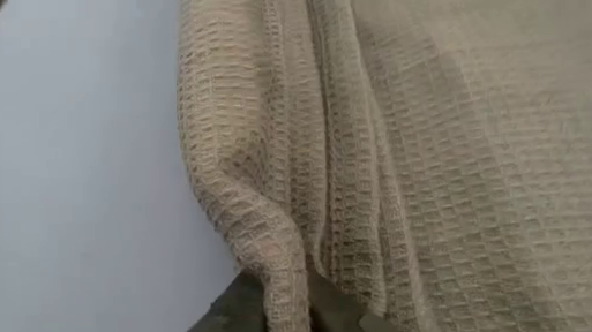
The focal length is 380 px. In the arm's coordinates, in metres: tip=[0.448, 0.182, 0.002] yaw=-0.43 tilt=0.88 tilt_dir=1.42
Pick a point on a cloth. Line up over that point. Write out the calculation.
Cloth: pixel (395, 121)
Going straight down, the gripper lands at: (279, 273)
Gap right in the picture ≈ 0.042 m
Gap up in the picture ≈ 0.055 m
Picture right, in the arm's axes = (cos(yaw), sin(yaw)) = (cos(-0.43), sin(-0.43)) = (0.909, -0.417)
Picture up, in the arm's axes = (-sin(yaw), cos(yaw)) = (0.417, 0.909)
Move = gap right × picture right + gap up × picture up = 0.042 × (0.909, -0.417) + 0.055 × (0.417, 0.909) = (0.061, 0.032) m
Target = tip + move = (0.448, 0.182) + (0.061, 0.032) = (0.509, 0.214) m
Distance to move = √(0.061² + 0.032²) = 0.069 m
Lined up already (within 0.02 m)? 0.069 ≥ 0.02, so no
